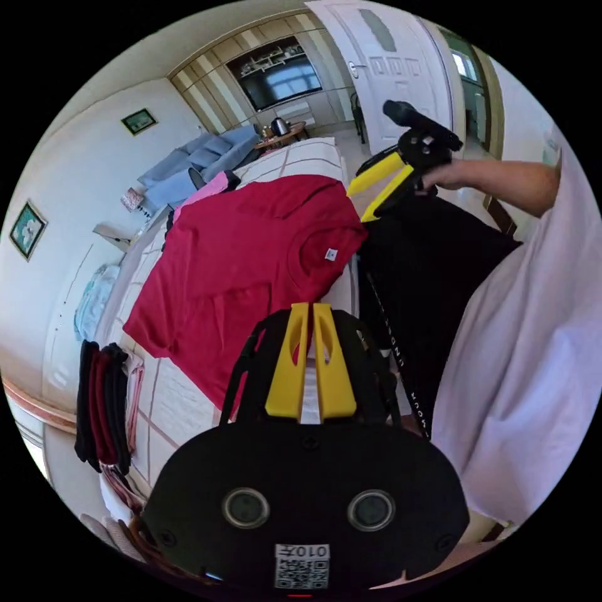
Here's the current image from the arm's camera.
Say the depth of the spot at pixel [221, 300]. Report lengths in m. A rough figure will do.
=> Approx. 0.27 m
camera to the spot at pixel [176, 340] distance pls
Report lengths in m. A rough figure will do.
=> Approx. 0.26 m
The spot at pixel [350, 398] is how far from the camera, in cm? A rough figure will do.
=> Approx. 6 cm
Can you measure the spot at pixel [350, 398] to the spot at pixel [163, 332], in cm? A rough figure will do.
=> Approx. 39 cm
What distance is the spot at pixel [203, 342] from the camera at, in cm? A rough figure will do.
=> Approx. 24 cm
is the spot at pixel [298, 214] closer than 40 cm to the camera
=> Yes
